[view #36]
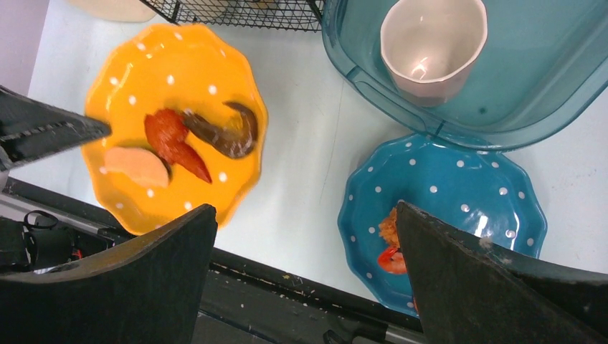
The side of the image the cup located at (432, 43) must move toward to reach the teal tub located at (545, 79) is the right.
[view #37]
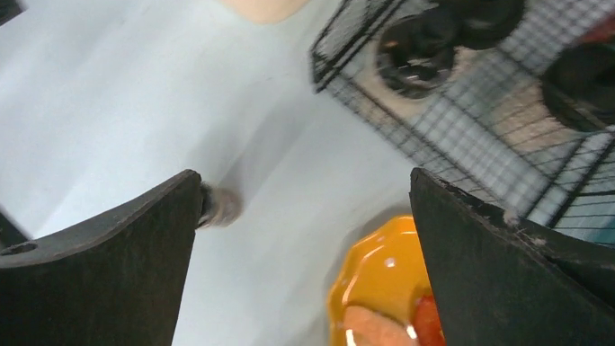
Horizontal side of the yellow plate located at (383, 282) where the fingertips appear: left
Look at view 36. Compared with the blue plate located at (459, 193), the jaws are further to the left in the image.
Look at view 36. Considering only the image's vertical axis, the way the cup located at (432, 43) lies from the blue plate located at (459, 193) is up.
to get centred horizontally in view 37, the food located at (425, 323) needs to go left.
